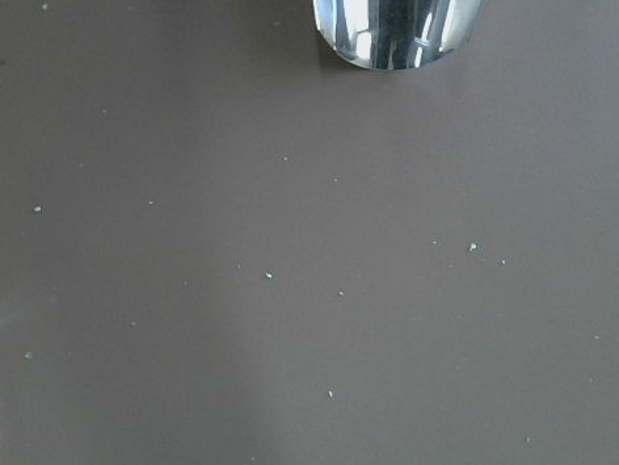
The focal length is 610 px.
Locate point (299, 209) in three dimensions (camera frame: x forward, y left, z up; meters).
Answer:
(0.300, 0.005, 0.011)

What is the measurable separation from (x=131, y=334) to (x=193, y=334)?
3.1 cm

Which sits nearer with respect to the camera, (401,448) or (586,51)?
(586,51)

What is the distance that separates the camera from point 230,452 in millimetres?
318

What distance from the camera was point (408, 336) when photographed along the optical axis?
310 millimetres

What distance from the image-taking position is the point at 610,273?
0.31 m

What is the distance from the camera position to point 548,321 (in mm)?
310

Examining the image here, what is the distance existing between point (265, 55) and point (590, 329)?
21.3 cm

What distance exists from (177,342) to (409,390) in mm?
122

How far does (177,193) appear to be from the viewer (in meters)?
0.30

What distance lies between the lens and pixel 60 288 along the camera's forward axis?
304mm

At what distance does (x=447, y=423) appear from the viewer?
1.042 feet

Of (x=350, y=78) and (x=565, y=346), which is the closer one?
(x=350, y=78)

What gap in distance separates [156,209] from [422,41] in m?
0.15

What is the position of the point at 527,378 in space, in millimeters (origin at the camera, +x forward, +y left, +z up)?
(314, -113, -76)

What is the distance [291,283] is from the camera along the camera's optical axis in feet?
1.00

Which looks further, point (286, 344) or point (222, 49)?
point (286, 344)

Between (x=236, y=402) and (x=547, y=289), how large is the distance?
169 millimetres

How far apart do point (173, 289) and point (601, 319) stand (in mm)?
218

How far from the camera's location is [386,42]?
0.27m

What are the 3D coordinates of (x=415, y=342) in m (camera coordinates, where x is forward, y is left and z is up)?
(0.311, -0.054, -0.056)
